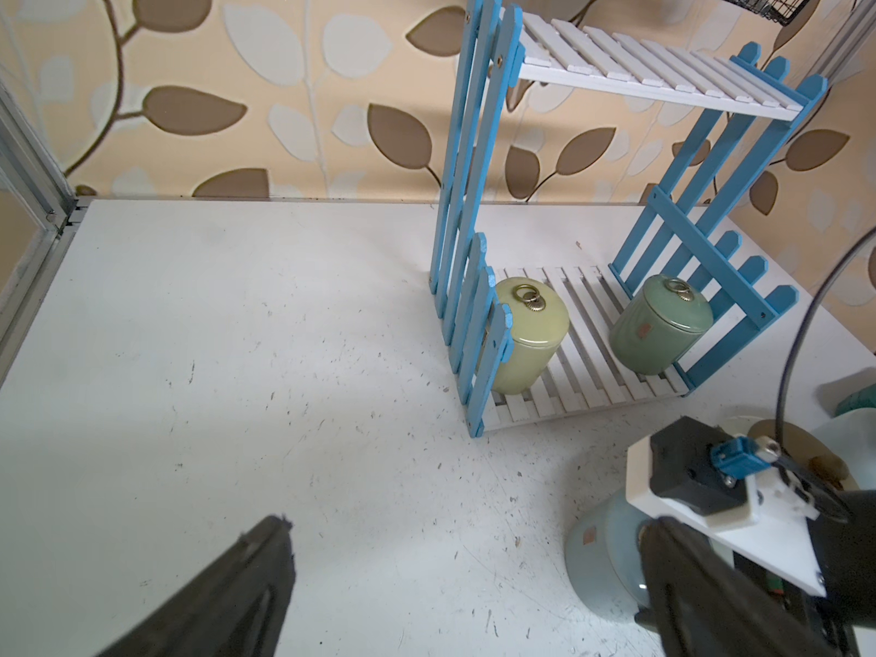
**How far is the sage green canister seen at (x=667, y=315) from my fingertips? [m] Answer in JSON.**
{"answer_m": 0.360}

